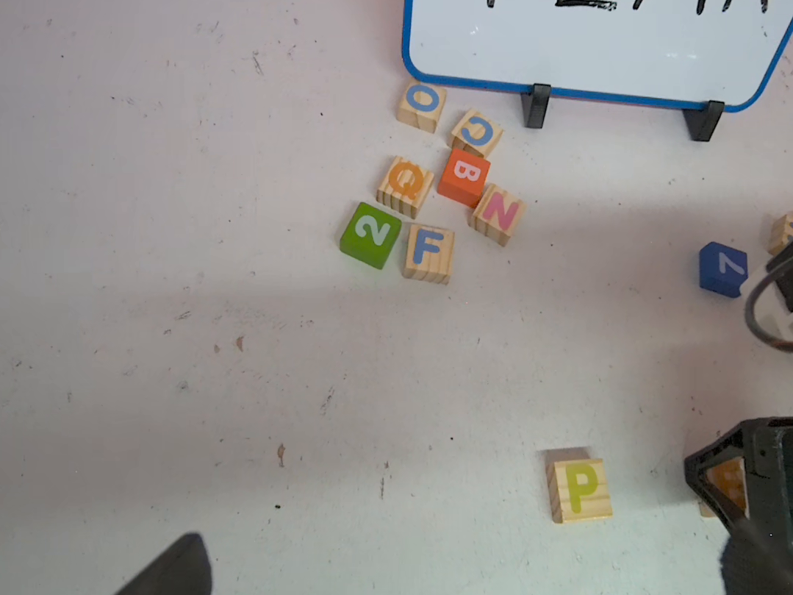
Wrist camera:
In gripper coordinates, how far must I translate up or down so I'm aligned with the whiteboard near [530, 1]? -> Up by 96 mm
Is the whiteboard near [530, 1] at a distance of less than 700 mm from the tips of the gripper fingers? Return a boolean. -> True
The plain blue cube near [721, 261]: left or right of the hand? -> Right
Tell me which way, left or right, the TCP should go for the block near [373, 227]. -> Left
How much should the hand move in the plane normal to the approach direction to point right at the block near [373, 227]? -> Left by 46 mm; down by 24 mm
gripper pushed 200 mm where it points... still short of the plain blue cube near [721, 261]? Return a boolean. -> True
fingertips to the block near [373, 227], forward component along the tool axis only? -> 230 mm
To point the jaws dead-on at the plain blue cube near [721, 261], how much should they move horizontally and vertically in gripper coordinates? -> Right by 198 mm; down by 60 mm
